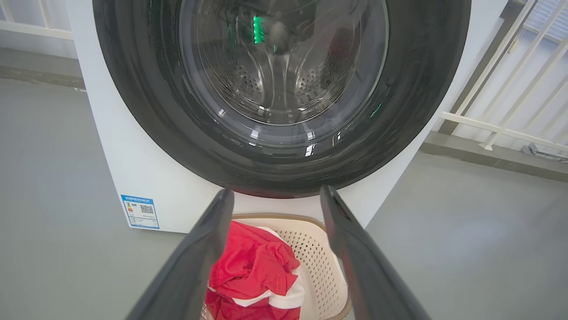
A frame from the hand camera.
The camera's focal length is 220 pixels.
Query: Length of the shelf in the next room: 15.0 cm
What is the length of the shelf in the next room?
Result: 15.0 cm
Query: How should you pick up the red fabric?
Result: Pinch a fold and lift gently
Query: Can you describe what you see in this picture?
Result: A white front-loading washing machine stands on a grey floor, with a light-coloured basket holding red and white fabric in front of it.
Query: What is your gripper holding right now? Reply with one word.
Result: Nothing
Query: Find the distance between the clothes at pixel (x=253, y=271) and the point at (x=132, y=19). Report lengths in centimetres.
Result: 37.3 centimetres
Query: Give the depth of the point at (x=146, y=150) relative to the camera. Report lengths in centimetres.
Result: 35.9 centimetres
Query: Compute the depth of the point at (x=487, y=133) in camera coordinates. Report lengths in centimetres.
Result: 123.6 centimetres
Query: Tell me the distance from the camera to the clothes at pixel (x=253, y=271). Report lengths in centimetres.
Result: 33.4 centimetres
